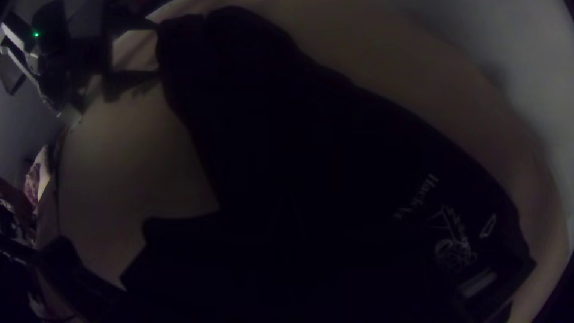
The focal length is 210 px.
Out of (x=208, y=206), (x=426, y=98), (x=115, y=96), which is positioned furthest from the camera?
(x=115, y=96)

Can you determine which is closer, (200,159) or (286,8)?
(200,159)

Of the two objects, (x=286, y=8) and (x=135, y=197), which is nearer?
(x=135, y=197)

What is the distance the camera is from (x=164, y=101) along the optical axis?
210mm

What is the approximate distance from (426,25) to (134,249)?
538 millimetres

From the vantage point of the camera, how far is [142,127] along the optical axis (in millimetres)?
230

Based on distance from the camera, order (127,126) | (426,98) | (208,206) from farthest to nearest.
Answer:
(127,126) → (426,98) → (208,206)

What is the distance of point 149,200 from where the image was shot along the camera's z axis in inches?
7.01

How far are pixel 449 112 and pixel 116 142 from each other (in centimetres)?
44.5

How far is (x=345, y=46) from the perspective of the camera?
0.248 m

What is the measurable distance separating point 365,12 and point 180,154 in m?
0.354

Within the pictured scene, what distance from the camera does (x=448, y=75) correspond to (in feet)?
0.679

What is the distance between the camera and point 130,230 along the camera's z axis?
16.2 cm

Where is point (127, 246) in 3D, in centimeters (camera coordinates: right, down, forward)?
(-18.0, 12.3, 15.3)

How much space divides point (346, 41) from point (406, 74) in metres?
0.093

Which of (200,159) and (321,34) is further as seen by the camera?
(321,34)

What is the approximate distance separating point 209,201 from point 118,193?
5.87 inches

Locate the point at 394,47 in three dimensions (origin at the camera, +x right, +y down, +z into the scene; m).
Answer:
(0.150, -0.125, 0.239)

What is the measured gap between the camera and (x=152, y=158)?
203 mm

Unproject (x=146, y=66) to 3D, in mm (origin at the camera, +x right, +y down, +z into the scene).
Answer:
(-268, -133, 305)

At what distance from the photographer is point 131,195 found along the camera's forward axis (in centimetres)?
18.3

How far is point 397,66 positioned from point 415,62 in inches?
1.34

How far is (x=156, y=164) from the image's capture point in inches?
7.82
